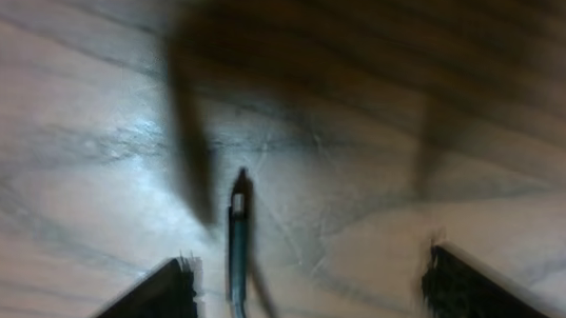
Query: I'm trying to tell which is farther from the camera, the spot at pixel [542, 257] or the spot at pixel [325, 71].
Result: The spot at pixel [542, 257].
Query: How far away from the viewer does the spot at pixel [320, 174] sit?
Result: 10.6 cm.
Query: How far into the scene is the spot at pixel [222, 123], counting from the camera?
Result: 9.6 cm.
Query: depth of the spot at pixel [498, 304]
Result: 6.3 cm.
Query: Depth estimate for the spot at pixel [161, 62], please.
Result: 8.7 cm.
